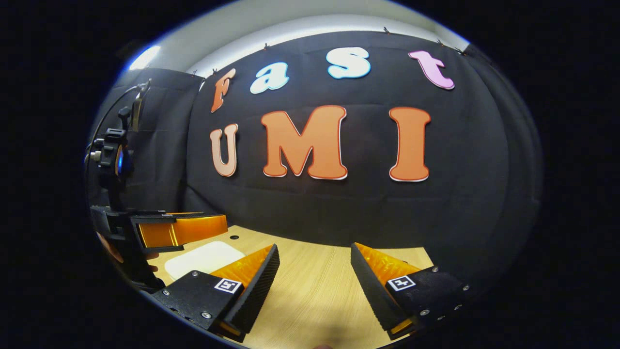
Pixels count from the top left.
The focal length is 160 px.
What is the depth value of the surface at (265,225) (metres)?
Close to 0.76 m.

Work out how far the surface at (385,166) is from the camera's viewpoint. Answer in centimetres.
It's 51 cm away.

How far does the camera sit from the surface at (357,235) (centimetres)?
61 cm, roughly.

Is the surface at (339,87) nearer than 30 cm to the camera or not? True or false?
false

